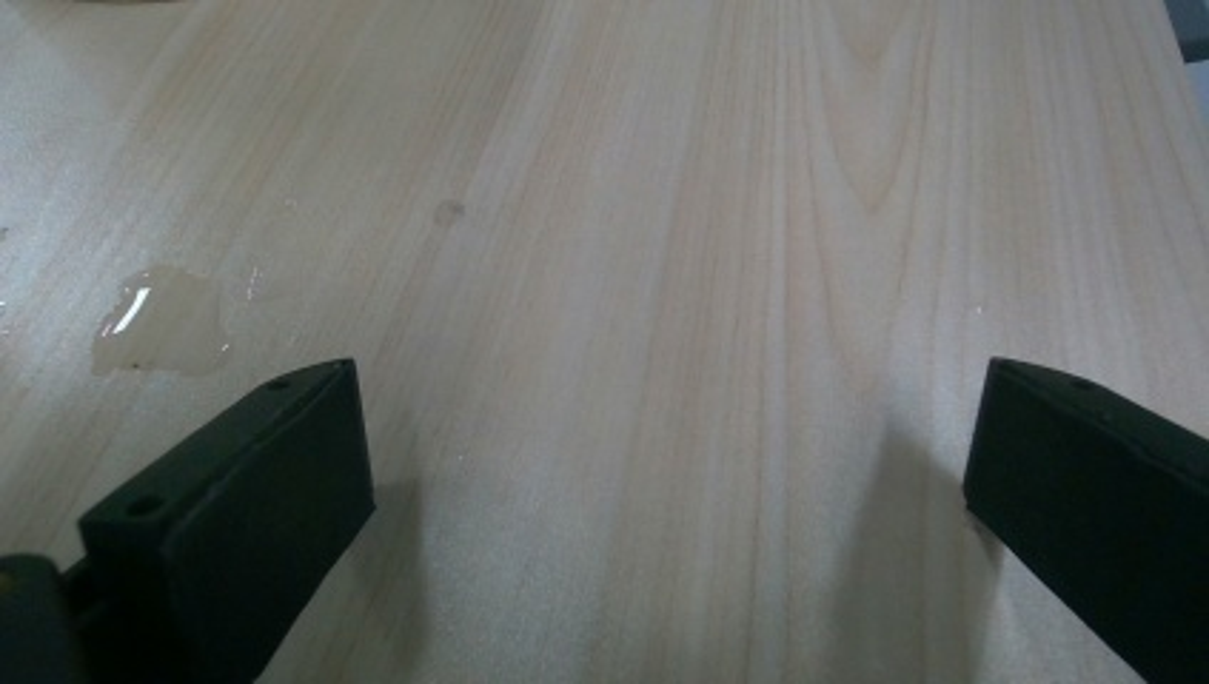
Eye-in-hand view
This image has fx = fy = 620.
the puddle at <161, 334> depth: 10.8 centimeters
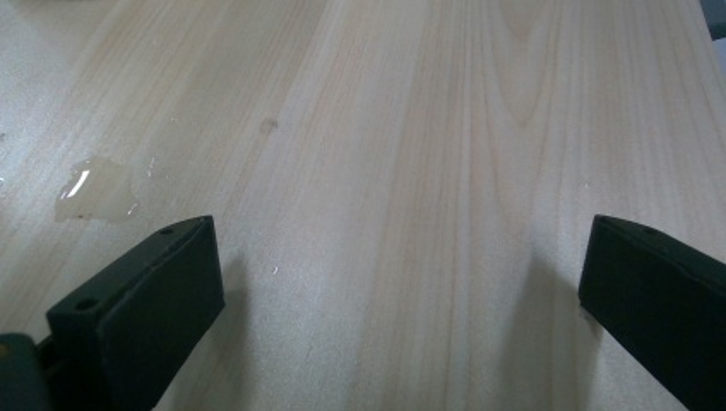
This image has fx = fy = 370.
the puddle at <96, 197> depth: 10.9 centimeters
